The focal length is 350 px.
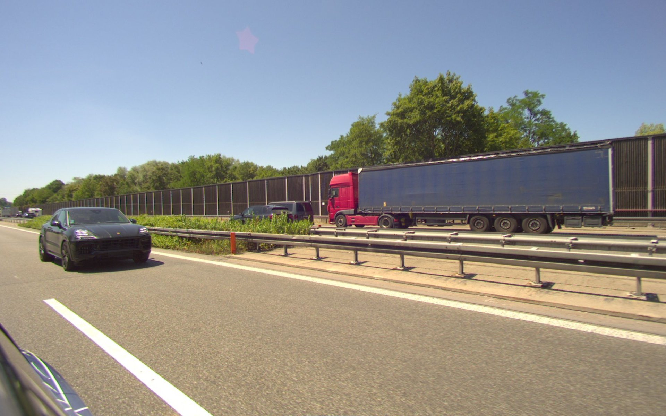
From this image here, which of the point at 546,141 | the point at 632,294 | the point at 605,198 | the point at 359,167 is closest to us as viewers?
the point at 632,294

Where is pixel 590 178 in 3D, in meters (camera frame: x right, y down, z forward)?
(11.65, -1.24, 15.32)

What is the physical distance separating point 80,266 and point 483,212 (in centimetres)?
1761

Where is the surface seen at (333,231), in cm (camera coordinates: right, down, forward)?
(21, 85, 1249)

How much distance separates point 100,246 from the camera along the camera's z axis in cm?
1149

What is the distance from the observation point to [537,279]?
637 centimetres

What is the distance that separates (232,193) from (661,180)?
44980mm

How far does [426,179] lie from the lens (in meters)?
20.4

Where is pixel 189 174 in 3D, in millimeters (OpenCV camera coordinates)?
(-28270, -6442, 70785)

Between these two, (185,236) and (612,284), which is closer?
(612,284)

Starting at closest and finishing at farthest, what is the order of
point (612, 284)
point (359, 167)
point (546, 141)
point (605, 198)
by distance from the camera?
point (612, 284)
point (605, 198)
point (359, 167)
point (546, 141)

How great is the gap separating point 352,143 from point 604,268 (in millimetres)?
33040

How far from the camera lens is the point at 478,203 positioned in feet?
60.7

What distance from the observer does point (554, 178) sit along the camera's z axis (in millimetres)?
16219

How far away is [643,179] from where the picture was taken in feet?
46.4

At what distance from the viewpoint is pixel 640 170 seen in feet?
46.7

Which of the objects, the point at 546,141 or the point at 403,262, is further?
the point at 546,141

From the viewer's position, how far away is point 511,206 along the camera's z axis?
1741cm

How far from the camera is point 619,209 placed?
14627mm

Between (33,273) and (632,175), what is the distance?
21418 mm

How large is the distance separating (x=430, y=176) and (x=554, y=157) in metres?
6.15

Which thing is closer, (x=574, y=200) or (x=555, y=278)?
(x=555, y=278)

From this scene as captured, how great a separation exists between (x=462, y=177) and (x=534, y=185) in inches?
138
